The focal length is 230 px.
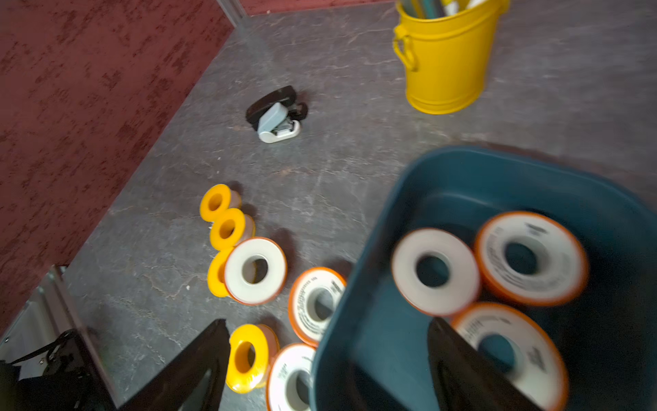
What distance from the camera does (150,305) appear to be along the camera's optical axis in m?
0.352

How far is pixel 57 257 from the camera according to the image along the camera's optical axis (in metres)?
0.501

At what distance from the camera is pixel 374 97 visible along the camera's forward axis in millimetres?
344

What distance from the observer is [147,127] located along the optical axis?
0.568 m

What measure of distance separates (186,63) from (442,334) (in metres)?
0.753

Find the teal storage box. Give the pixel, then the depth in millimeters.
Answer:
[461,177], 221 millimeters

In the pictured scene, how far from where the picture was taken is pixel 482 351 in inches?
7.55

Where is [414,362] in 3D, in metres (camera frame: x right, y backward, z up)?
(0.081, -0.206, -0.134)

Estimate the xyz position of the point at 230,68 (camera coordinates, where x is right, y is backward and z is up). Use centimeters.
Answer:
(-21.8, -53.8, 28.8)

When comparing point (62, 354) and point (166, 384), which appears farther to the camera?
point (62, 354)

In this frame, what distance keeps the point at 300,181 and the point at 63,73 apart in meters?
0.511

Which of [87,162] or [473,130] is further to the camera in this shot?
[87,162]

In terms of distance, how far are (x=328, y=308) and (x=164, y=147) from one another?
1.637 ft

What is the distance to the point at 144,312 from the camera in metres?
0.352

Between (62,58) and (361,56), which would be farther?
(62,58)

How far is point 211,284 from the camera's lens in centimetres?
29.6

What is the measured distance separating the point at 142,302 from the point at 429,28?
19.84 inches

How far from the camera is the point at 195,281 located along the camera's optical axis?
33.8 centimetres
